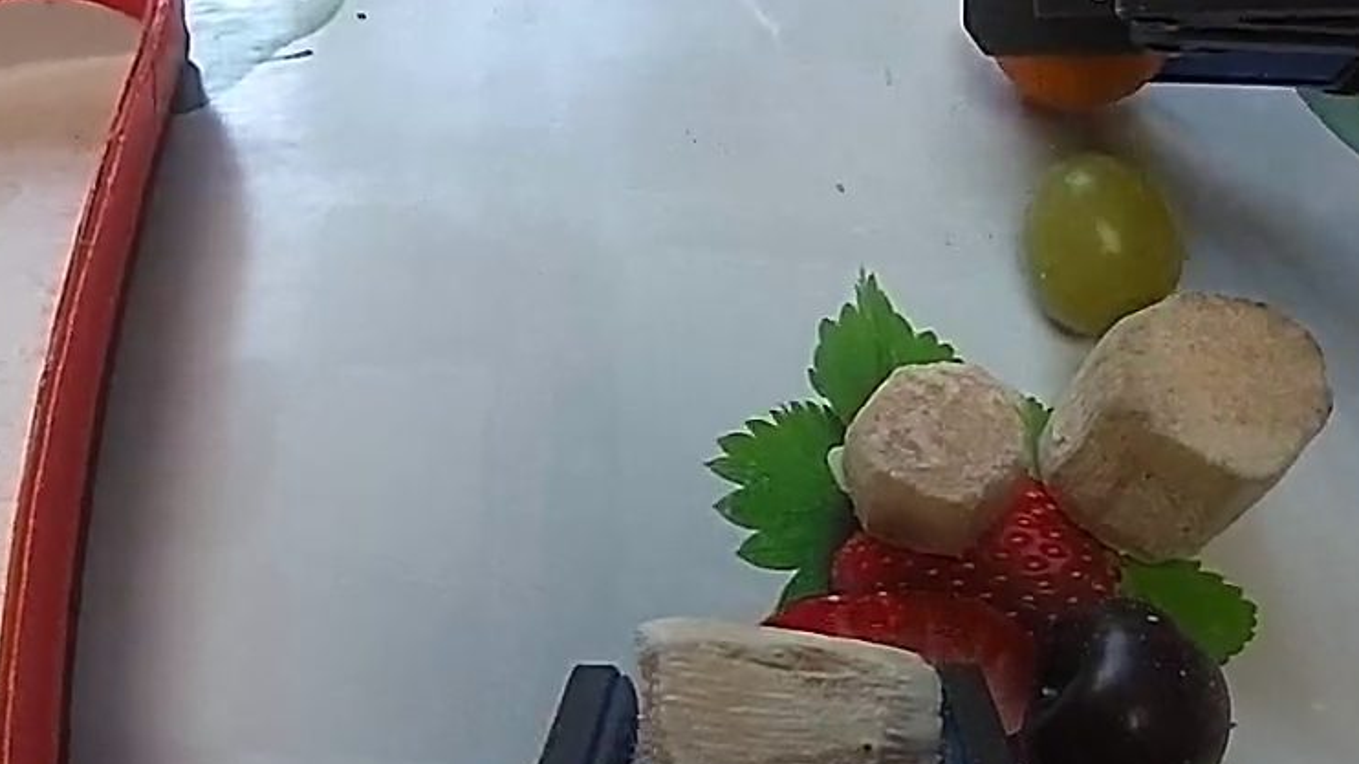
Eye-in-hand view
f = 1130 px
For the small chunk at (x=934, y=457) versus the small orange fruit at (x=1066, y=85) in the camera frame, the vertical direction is down.
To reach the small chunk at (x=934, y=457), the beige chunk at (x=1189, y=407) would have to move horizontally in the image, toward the left.
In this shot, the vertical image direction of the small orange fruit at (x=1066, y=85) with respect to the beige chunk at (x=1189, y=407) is up.
